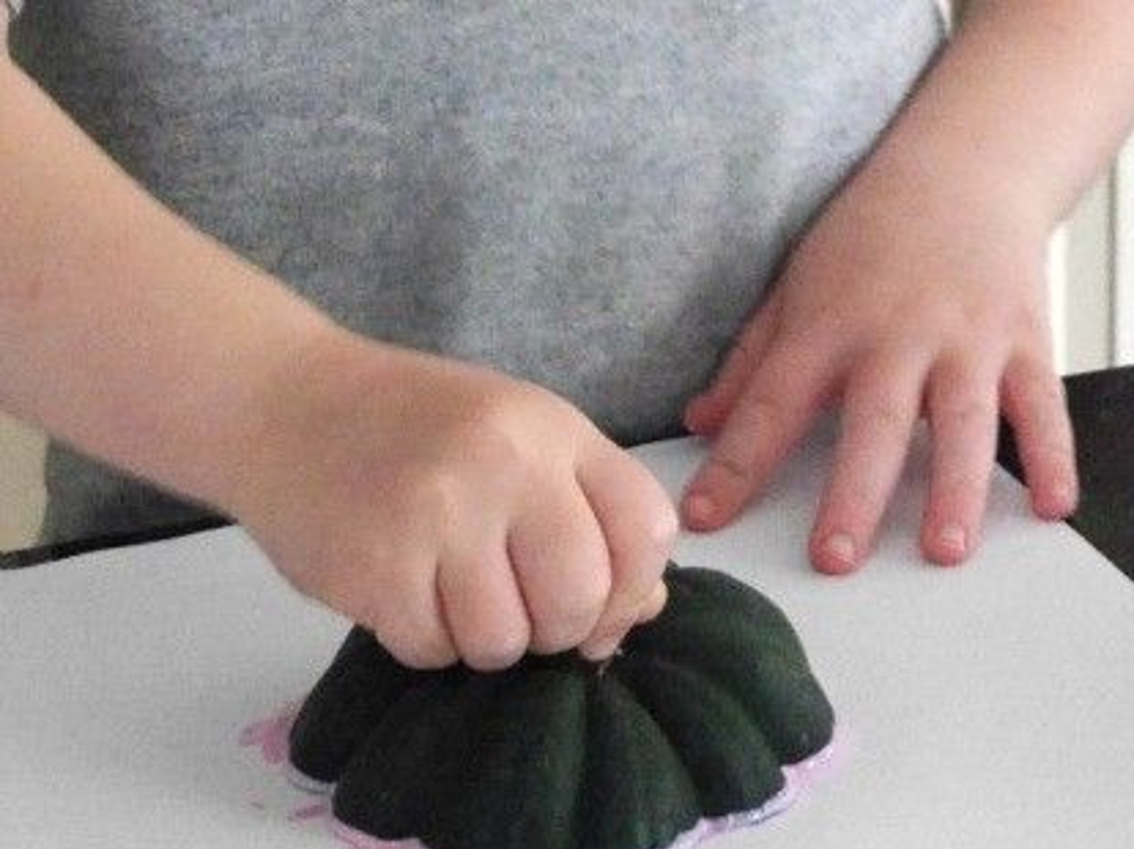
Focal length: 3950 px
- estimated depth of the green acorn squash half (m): 0.820
